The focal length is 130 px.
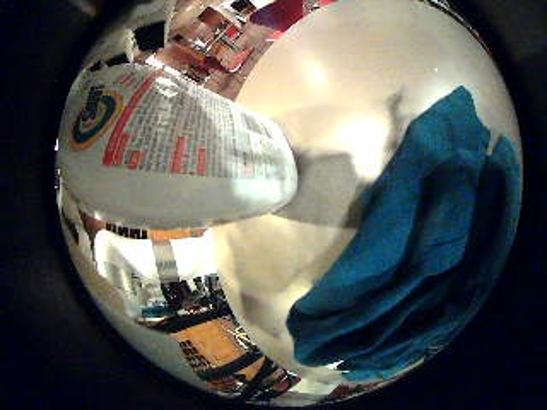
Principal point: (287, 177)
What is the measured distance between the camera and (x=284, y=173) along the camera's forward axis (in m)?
0.095

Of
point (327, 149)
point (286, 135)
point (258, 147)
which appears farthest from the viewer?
point (286, 135)

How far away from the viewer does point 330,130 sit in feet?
0.351

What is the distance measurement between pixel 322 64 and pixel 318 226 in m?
0.179

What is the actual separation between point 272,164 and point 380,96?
0.109 m

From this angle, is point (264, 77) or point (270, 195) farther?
point (264, 77)

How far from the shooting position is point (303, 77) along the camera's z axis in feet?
0.451

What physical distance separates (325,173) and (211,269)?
39.9cm

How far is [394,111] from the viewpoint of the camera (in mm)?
80

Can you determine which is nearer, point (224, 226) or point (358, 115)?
point (358, 115)

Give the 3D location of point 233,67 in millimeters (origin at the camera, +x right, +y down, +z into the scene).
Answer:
(-784, -1407, 1350)

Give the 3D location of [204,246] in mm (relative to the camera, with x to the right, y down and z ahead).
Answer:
(-233, 203, 272)

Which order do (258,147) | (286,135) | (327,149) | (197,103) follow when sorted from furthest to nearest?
1. (286,135)
2. (327,149)
3. (258,147)
4. (197,103)

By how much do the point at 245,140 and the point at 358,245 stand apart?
0.291 feet

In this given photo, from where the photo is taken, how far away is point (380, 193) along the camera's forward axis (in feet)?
0.213

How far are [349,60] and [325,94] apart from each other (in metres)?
0.059

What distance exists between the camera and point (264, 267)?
0.375 feet

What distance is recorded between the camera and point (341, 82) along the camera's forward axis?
110 mm

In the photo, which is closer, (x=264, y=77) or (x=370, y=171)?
(x=370, y=171)

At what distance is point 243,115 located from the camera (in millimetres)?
83

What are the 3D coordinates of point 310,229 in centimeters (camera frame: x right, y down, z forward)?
(1.6, 4.8, 10.0)

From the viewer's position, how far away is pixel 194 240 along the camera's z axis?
26.9cm

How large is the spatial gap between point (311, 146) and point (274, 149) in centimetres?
3.8
